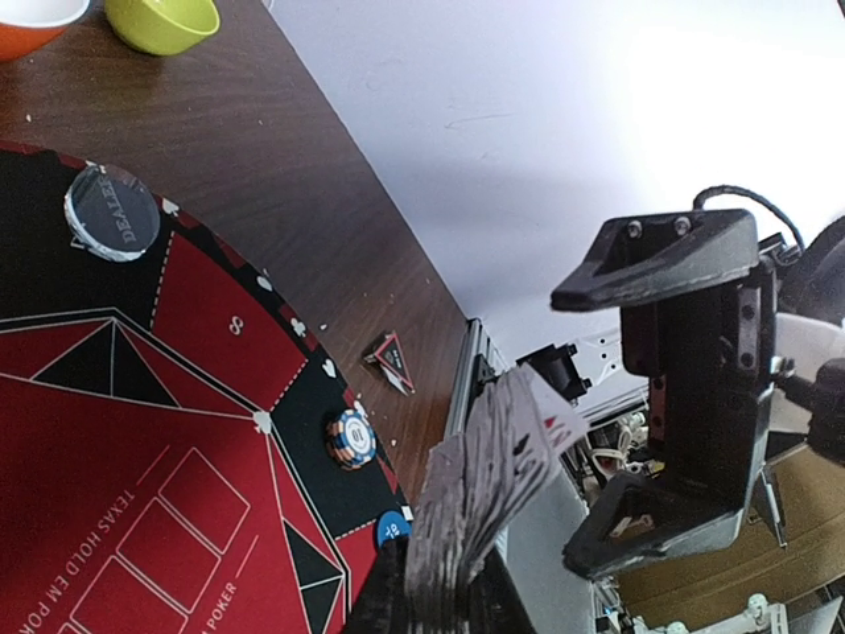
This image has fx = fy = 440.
Prompt: In the wrist-mounted camera's picture, how far above or below the tool's aim does the green bowl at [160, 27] appear? In mm, please.
Response: In the wrist view, the vertical jog that puts the tool tip in line with the green bowl is 193 millimetres up.

Prompt: Give me the range from the camera to the green bowl. In mm, please.
Response: The camera sees the green bowl at a depth of 234 millimetres.

Prompt: How much left-right adjustment before the fingers are lined up with the green bowl? In mm, please.
Response: The left/right gap between the gripper fingers and the green bowl measures 210 millimetres to the left.

